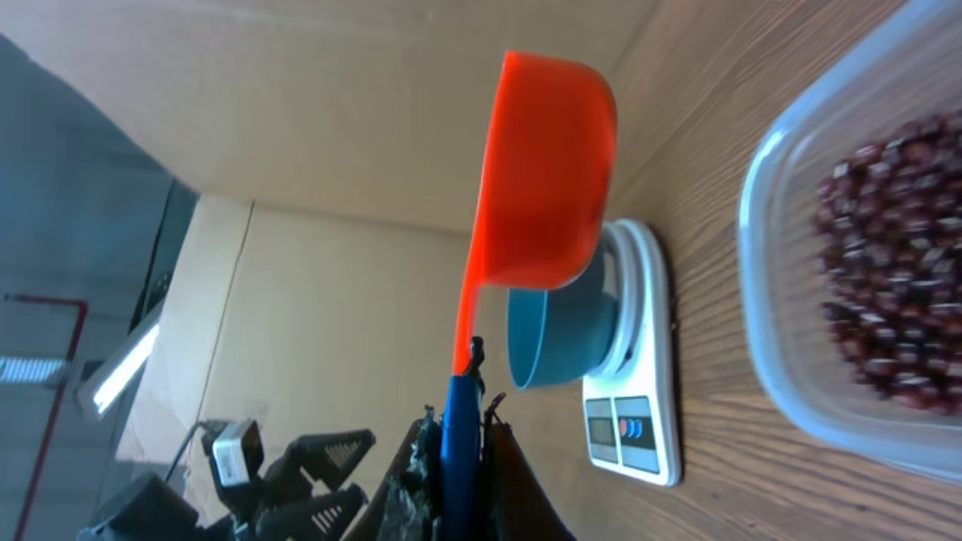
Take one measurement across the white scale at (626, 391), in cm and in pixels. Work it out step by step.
Real span ≈ 21.0 cm
Edges: (617, 221), (634, 476)
Span in pixels = sqrt((634 - 617)^2 + (476 - 221)^2) = 256 px
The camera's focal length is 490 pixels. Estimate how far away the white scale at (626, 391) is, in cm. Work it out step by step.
Distance = focal length * real span / span in pixels = 490 * 21.0 / 256 = 40.2 cm
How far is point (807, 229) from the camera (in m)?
0.18
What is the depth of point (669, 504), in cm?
35.9
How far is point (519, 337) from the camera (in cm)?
50.7
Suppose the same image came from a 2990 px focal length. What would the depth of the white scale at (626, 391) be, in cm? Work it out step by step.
Distance = focal length * real span / span in pixels = 2990 * 21.0 / 256 = 245.3 cm
